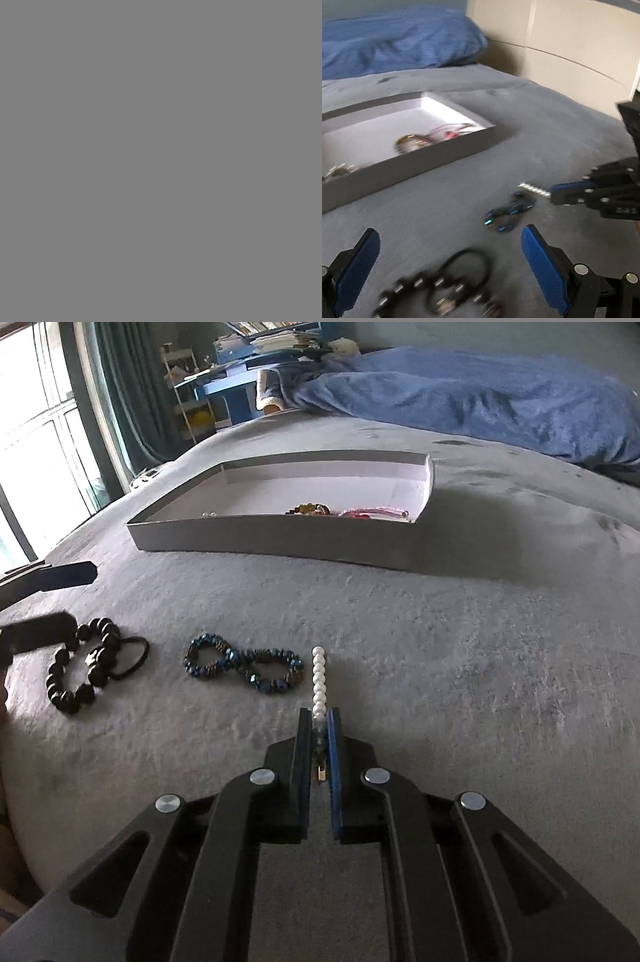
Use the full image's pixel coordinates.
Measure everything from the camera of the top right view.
Determine the additional camera distance of the wardrobe located at [565, 25] over the surface at [445, 160].
0.855 m.
Of the two, the surface at [339, 130] and the surface at [613, 143], which one is farther back?
The surface at [613, 143].
Where along the depth axis is the surface at [478, 108], counting from the camera?
0.460 m.
Nearer to camera: the surface at [559, 123], or the surface at [401, 175]?
The surface at [401, 175].
Estimate the camera's range to the surface at [602, 146].
0.424 m.
What's the length of the vector from the surface at [401, 175] to the wardrobe located at [565, 25]?
1.494 m.
